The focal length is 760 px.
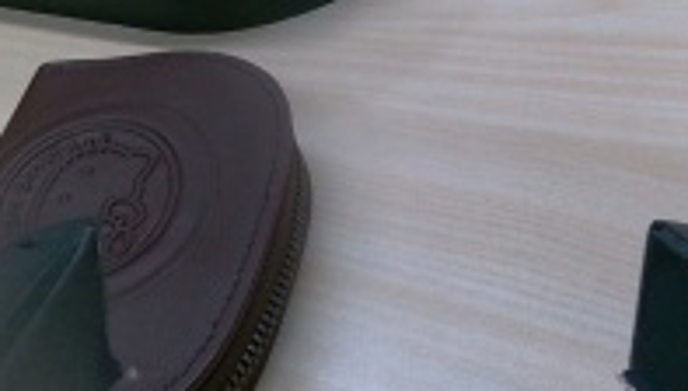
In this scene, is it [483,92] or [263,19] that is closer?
[483,92]

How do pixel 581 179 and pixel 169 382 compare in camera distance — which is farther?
pixel 581 179

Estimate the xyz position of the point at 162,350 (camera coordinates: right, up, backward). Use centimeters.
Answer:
(-3.7, -3.1, -15.1)

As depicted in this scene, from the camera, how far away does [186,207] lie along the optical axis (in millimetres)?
172

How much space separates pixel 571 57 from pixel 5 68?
7.49 inches

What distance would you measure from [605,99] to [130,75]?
0.124 metres

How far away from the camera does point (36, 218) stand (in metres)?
0.178

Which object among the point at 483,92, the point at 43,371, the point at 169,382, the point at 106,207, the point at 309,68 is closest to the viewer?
the point at 43,371

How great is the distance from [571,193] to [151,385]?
0.347ft

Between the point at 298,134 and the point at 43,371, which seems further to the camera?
the point at 298,134

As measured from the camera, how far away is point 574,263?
6.78 inches

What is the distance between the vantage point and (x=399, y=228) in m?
0.188

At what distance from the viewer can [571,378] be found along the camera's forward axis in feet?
0.515

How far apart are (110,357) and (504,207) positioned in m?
0.111

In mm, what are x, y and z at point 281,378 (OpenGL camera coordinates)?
(-14, -42, -171)

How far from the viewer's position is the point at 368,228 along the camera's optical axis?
0.625 feet

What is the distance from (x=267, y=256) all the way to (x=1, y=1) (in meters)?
0.189

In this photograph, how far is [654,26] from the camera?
209 millimetres

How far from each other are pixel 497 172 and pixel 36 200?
0.373 feet

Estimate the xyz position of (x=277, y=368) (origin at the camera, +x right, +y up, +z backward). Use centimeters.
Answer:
(-1.5, -4.0, -17.2)

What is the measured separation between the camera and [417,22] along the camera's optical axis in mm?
231

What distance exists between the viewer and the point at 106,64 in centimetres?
20.6

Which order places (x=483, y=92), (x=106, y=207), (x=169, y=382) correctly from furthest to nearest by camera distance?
(x=483, y=92), (x=106, y=207), (x=169, y=382)
